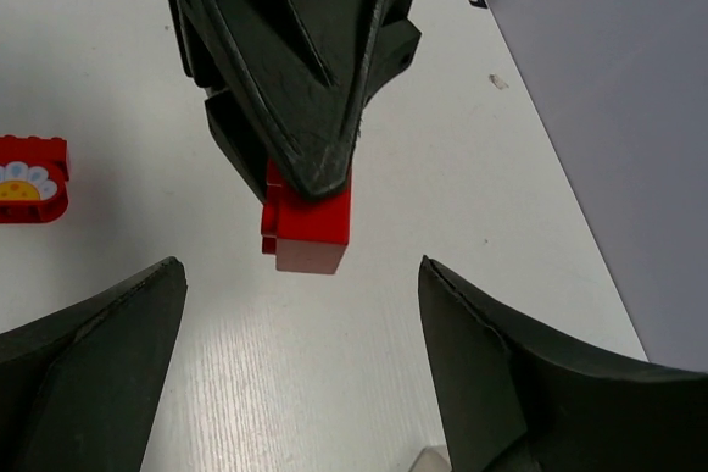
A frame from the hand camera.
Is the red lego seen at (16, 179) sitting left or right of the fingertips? Left
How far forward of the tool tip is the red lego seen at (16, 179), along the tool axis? 0.155 m
